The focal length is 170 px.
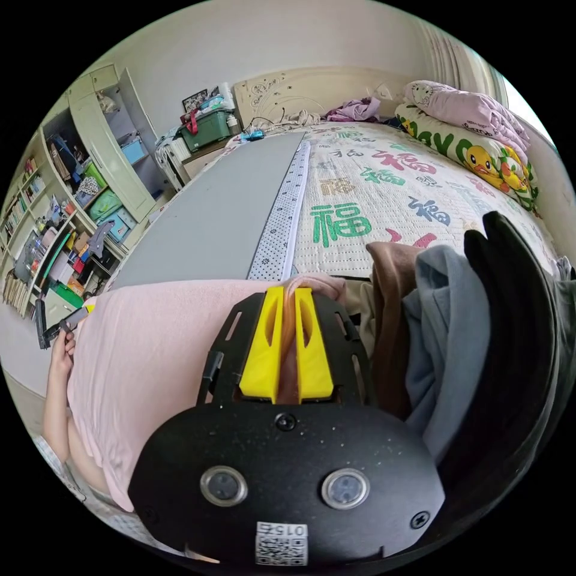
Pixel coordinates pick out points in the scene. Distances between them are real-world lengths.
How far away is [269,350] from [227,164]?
2.904 ft

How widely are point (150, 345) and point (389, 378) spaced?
10.52 inches

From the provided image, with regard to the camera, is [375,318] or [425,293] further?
[375,318]

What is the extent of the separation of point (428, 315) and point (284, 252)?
0.198 m

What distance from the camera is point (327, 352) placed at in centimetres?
7.4

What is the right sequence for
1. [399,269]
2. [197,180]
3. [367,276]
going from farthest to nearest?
1. [197,180]
2. [367,276]
3. [399,269]

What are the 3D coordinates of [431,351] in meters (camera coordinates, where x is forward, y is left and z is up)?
(0.078, -0.087, -0.034)

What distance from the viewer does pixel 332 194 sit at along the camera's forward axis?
302 millimetres

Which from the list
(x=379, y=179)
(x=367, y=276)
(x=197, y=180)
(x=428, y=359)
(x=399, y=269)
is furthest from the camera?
(x=197, y=180)

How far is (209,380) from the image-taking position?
0.062 m

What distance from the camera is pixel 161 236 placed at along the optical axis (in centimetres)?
35.5

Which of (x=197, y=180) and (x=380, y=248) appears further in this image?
(x=197, y=180)

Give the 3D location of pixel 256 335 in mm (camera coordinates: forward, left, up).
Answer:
(83, 16, -20)

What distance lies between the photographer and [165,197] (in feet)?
6.383

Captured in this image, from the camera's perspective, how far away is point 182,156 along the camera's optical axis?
1.240 metres

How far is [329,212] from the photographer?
0.273m

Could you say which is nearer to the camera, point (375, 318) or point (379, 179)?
point (375, 318)

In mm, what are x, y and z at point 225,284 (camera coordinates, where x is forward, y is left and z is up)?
(200, 77, 13)

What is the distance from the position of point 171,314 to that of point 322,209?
296mm

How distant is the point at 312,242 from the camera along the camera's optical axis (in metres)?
0.246

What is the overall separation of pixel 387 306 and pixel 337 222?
19.2 centimetres

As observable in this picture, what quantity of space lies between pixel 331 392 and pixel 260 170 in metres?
0.603

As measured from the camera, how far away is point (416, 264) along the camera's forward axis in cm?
10.2
